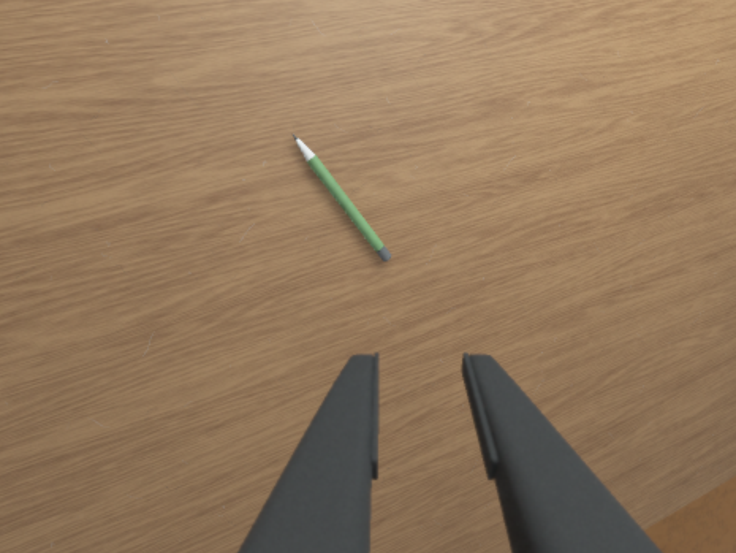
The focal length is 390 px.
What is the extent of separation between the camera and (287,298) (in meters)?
0.249

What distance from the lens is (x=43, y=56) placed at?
19.3 cm

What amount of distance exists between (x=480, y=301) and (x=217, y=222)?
188 millimetres

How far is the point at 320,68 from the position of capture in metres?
0.228

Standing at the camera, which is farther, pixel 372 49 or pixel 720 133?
pixel 720 133

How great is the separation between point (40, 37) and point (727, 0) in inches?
18.15

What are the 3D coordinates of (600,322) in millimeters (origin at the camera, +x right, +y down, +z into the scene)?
(199, 39, 327)

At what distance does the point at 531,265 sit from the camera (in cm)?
29.5

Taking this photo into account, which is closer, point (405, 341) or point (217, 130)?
point (217, 130)

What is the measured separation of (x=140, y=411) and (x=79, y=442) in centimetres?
3.5

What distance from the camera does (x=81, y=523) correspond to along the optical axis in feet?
0.791

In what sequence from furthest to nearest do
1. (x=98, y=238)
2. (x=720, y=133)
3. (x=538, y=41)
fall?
(x=720, y=133)
(x=538, y=41)
(x=98, y=238)

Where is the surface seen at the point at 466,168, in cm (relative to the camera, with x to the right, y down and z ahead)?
(6.7, -7.3, 26.5)

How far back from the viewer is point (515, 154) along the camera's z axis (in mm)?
273

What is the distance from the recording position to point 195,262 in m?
0.230

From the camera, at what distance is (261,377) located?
25.4 centimetres

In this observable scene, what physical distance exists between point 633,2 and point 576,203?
0.145 metres
